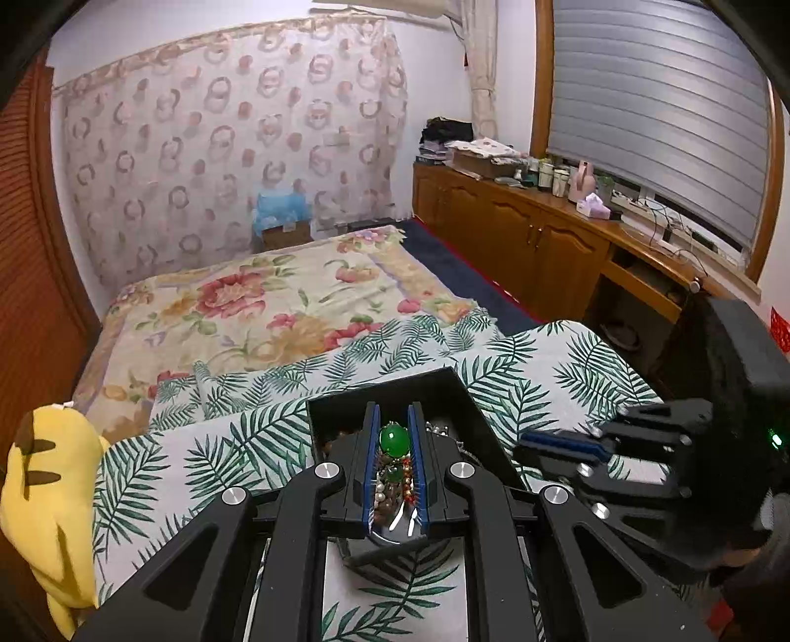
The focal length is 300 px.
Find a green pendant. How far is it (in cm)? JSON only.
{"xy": [393, 440], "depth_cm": 11.2}
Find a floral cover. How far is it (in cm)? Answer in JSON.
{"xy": [281, 306], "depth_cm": 91.4}
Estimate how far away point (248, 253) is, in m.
1.788
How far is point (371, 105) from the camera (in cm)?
155.3
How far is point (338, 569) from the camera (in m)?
0.173
